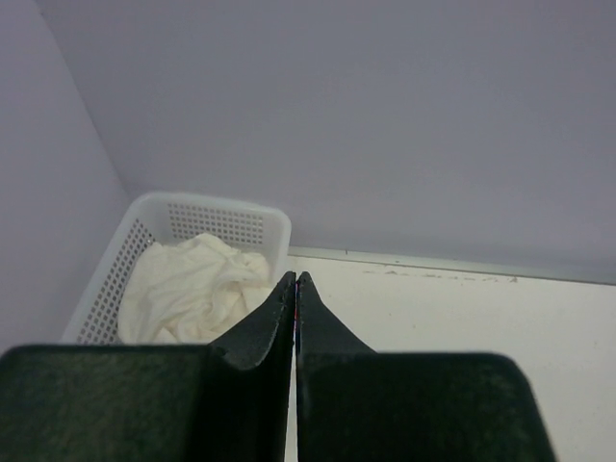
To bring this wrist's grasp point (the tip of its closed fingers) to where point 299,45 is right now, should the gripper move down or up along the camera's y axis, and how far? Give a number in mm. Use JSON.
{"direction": "up", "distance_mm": 227}

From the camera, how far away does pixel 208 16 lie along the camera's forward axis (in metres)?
0.383

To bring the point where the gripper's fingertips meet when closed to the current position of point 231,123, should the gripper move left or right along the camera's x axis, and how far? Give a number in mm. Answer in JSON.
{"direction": "left", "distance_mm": 101}

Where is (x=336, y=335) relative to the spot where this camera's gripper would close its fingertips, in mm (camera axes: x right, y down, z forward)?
(13, -1, -61)

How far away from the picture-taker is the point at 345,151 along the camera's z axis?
0.521 metres

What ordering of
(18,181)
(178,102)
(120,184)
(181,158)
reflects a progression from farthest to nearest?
(120,184) > (181,158) > (178,102) > (18,181)

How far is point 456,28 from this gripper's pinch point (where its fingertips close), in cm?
36.0

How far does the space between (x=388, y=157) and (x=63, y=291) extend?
1.552ft

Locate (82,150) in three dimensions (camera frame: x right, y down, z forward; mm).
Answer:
(-314, -113, 503)

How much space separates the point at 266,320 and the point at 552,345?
27.17 inches

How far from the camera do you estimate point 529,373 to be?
0.594 m

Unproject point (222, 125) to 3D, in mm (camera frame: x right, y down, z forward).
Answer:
(-122, -145, 499)

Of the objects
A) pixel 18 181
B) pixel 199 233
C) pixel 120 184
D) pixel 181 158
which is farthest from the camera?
pixel 199 233

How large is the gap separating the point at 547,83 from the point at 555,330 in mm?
430

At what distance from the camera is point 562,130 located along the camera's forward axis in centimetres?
46.7

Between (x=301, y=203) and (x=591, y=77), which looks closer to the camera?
(x=591, y=77)

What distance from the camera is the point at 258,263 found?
0.577 m

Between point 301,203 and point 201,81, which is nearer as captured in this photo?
point 201,81

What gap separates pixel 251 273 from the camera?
0.538m

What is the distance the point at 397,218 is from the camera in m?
0.634

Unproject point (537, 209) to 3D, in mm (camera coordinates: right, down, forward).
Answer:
(354, -39, 589)

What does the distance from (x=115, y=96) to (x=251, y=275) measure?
0.292m

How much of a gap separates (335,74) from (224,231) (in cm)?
34.3

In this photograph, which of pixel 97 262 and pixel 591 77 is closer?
pixel 591 77

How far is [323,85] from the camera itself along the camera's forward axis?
1.441 ft

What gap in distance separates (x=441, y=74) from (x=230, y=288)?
0.378 meters

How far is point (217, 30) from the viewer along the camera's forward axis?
1.292 feet
